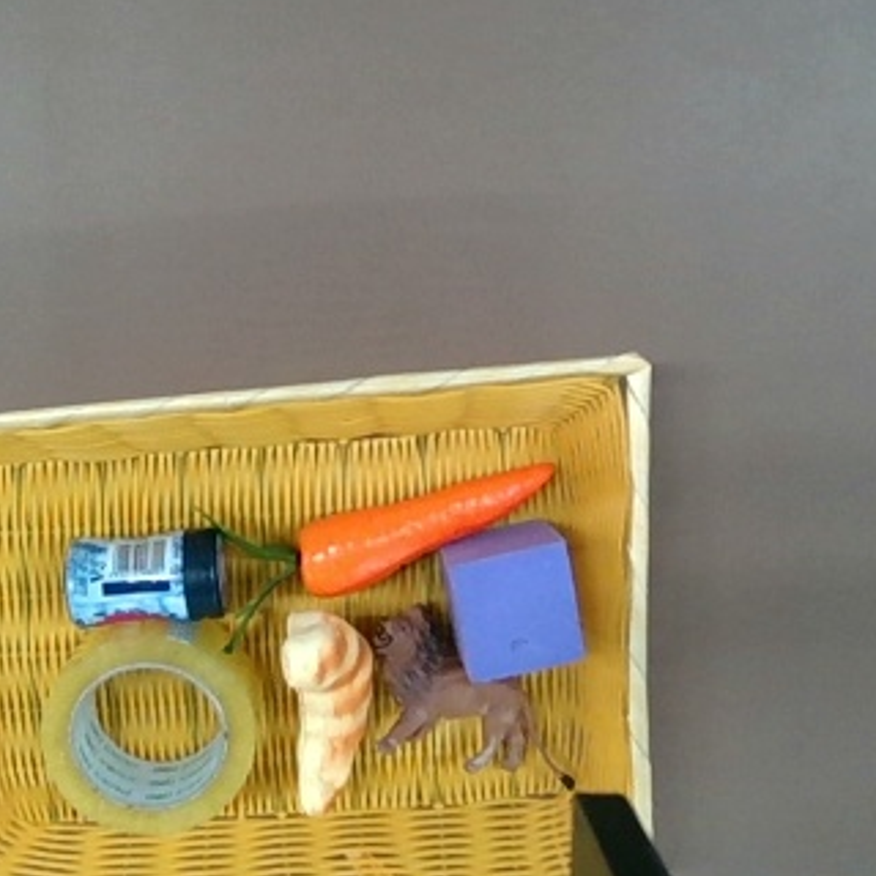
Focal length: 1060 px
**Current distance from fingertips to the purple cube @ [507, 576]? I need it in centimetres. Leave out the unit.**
37.1

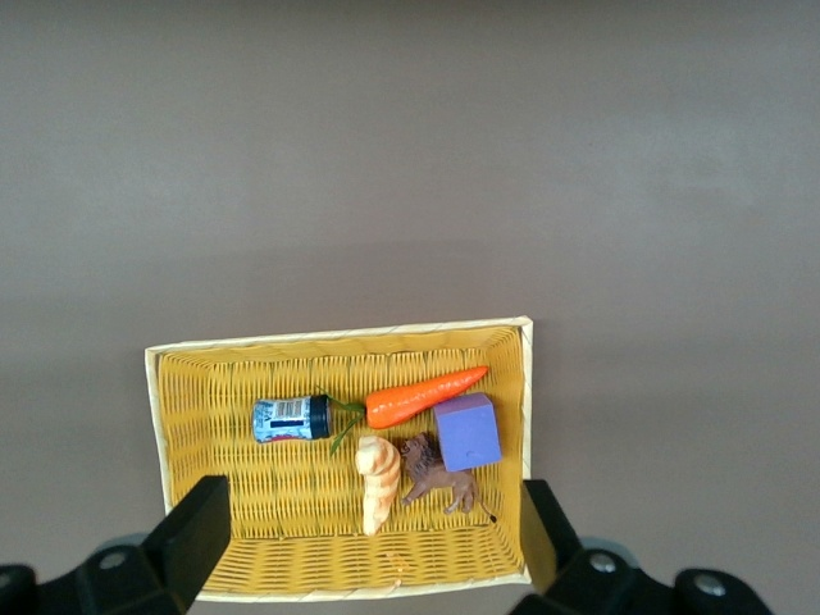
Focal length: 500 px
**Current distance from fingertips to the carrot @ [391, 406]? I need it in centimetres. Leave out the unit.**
37.4

